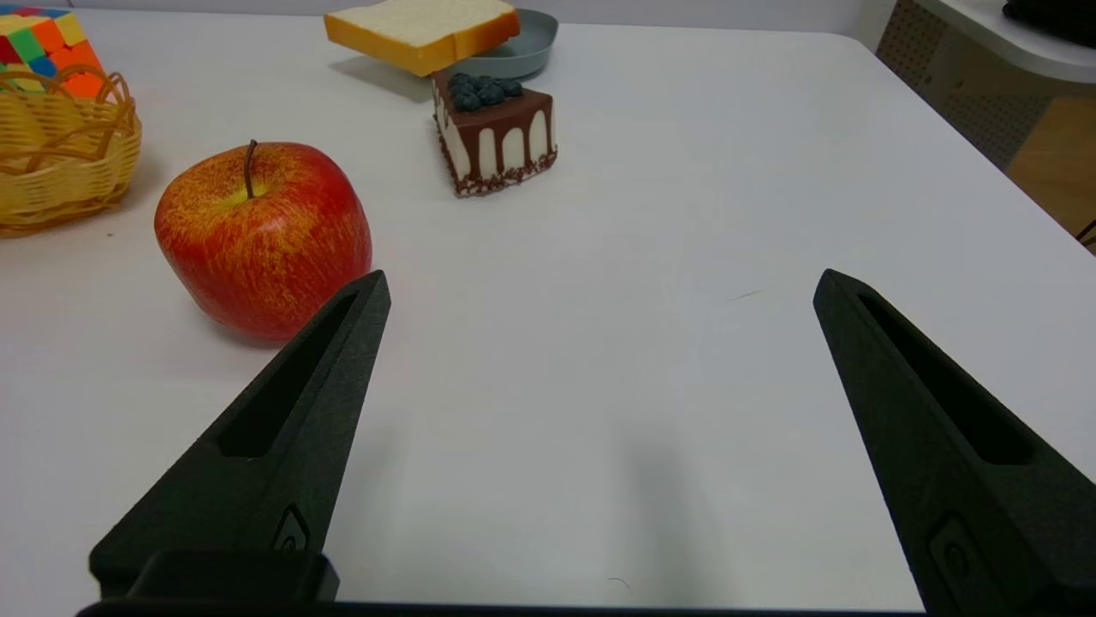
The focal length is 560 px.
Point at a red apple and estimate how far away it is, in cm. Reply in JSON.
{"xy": [260, 217], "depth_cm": 20.1}
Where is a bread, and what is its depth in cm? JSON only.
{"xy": [416, 32], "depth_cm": 40.4}
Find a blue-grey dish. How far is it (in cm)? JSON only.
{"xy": [515, 58], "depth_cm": 43.2}
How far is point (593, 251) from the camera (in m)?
0.30
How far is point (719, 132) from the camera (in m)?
0.40
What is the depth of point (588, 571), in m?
0.18
